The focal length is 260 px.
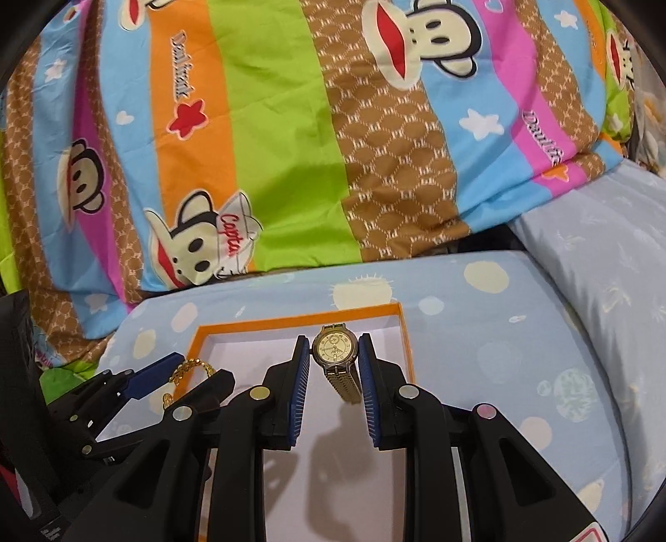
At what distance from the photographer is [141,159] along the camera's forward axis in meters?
0.293

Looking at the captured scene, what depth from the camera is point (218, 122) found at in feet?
0.988

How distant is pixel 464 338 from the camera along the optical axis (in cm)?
20.0

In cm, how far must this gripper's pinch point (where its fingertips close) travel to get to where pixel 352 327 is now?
9.9

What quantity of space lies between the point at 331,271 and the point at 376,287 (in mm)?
67

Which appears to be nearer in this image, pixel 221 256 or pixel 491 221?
pixel 491 221

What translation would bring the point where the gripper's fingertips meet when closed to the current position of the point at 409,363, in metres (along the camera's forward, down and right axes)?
(0.055, 0.027, 0.056)

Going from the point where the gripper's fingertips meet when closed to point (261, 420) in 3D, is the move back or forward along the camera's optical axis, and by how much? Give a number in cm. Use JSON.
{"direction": "back", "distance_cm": 6.1}

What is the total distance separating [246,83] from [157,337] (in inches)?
15.32

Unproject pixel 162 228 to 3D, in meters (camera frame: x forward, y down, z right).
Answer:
(0.328, -0.080, -0.267)

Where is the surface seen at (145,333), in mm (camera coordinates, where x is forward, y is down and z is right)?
(304, 79, -282)

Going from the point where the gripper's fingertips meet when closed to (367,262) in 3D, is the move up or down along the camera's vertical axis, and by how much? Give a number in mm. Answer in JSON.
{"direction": "up", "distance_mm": 59}

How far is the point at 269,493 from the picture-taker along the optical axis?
5.48 inches

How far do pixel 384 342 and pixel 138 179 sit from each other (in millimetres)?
426

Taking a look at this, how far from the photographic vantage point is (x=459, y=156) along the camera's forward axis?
270 mm

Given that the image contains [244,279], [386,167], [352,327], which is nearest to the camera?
[352,327]

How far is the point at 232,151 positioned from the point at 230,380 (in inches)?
12.00

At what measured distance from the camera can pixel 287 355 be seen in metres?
0.229

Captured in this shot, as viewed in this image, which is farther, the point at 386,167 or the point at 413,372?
the point at 386,167

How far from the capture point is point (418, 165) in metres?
0.293

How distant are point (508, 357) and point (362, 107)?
1.123 feet

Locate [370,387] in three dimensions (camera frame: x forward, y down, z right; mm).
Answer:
(83, 36, 12)

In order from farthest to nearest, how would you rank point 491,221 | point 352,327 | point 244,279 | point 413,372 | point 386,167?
point 244,279, point 386,167, point 491,221, point 352,327, point 413,372

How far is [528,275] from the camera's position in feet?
0.744

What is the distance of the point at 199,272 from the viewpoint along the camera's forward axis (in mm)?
365

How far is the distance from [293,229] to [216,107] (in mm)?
233

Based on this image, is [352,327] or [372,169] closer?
[352,327]
